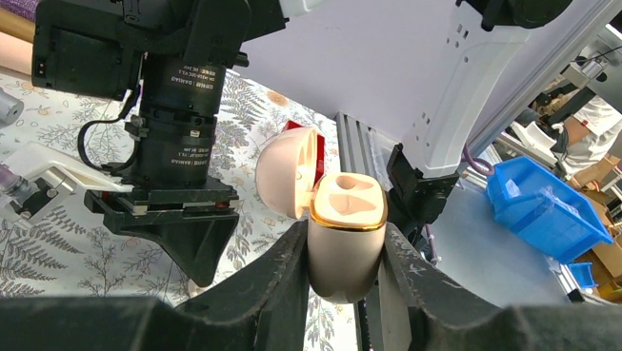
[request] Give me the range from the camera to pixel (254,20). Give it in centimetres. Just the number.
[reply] 27.4
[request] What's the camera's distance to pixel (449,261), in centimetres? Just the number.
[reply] 63.4
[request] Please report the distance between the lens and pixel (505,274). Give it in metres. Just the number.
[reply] 0.696
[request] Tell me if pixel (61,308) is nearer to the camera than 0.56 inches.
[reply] No.
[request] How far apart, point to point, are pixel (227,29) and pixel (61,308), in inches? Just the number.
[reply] 9.9
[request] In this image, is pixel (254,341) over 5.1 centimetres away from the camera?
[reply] Yes.
